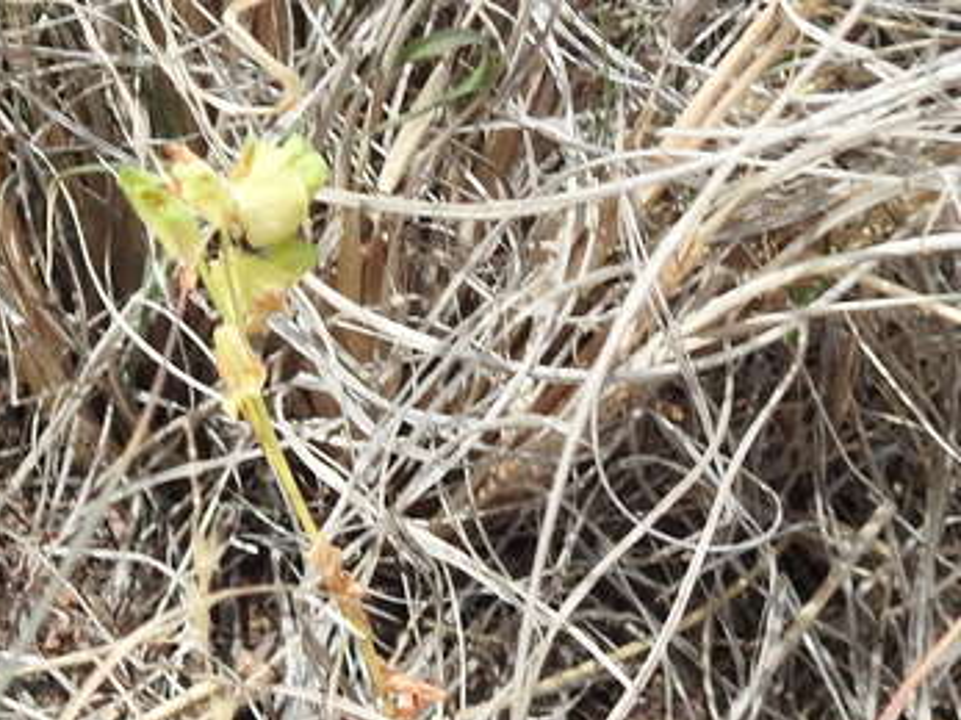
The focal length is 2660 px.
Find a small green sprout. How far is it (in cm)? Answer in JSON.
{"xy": [245, 303], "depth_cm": 37.4}
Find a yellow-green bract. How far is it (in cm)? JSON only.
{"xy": [236, 222], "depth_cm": 36.1}
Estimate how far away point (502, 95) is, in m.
0.463
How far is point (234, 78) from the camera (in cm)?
47.2
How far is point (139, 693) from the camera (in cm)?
48.0
